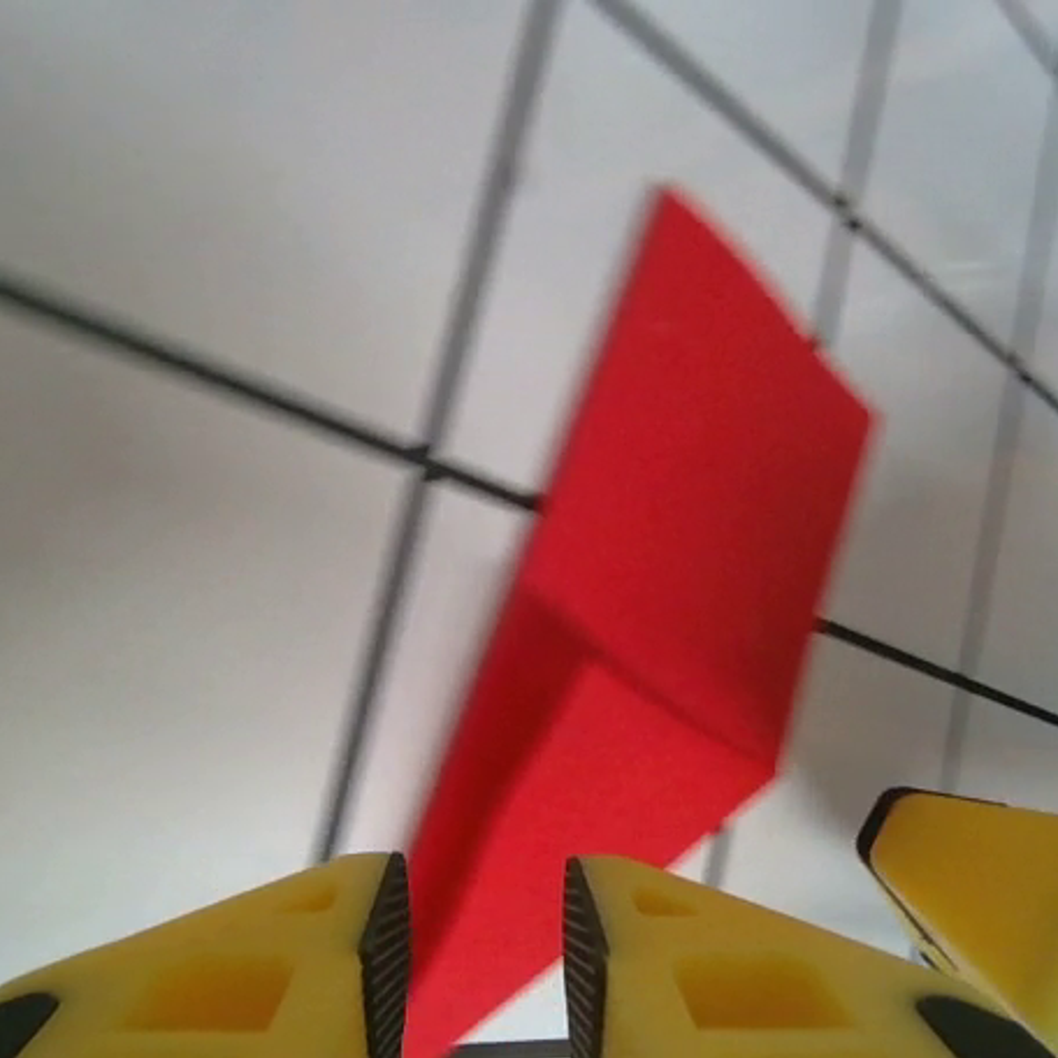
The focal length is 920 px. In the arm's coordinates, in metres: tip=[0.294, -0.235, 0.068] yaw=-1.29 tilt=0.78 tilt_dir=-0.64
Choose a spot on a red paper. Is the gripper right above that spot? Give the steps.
Red paper: pixel (629, 697)
Going straight down, the gripper lands at: (246, 777)
Offset right in the image ≈ 0.082 m
Offset up in the image ≈ 0.004 m
Image right, in the arm's axes = (cos(yaw), sin(yaw)) = (cos(-1.29), sin(-1.29)) = (0.277, -0.961)
Image up, in the arm's axes = (-sin(yaw), cos(yaw)) = (0.961, 0.277)
Move = offset right · image right + offset up · image up = 0.082 · (0.277, -0.961) + 0.004 · (0.961, 0.277) = (0.027, -0.078) m
Goal = tip + move = (0.294, -0.235) + (0.027, -0.078) = (0.321, -0.313) m
Distance to move = √(0.027² + (-0.078)²) = 0.083 m
Lined up (within 0.02 m)? 0.083 ≥ 0.02, so no
